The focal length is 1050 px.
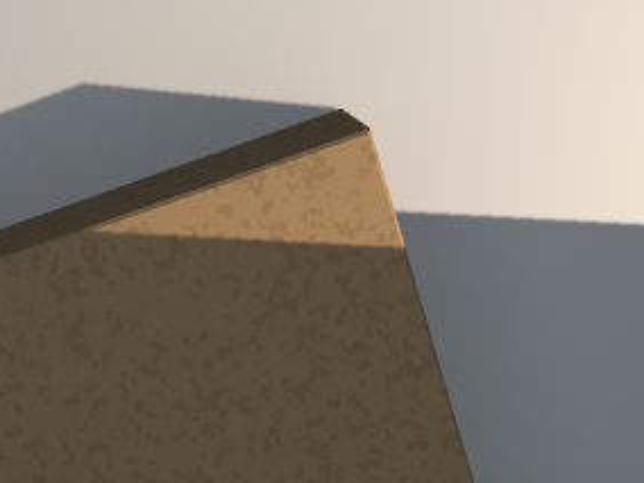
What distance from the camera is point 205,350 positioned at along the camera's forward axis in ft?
0.721

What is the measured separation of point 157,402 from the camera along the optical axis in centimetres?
22.1

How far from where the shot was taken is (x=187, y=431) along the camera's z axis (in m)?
0.224

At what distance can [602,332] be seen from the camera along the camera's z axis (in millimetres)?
273

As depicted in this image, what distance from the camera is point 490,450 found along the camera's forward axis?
27.7cm
